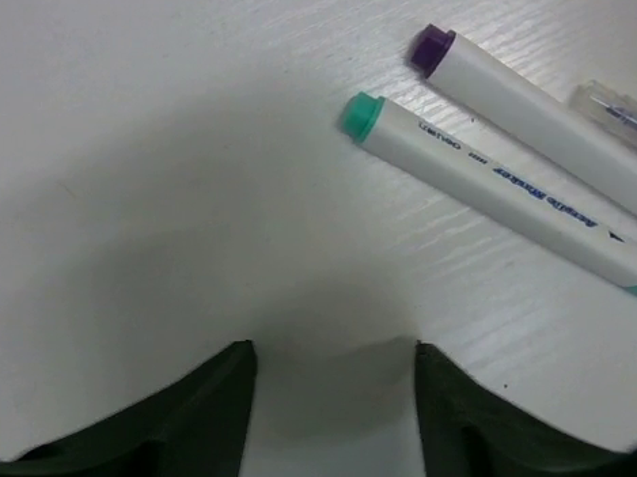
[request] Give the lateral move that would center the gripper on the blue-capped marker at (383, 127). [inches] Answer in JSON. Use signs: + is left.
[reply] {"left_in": -0.6}
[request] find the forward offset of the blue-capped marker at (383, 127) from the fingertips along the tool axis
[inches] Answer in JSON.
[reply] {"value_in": 1.3}
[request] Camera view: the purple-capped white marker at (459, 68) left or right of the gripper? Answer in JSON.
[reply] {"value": "right"}
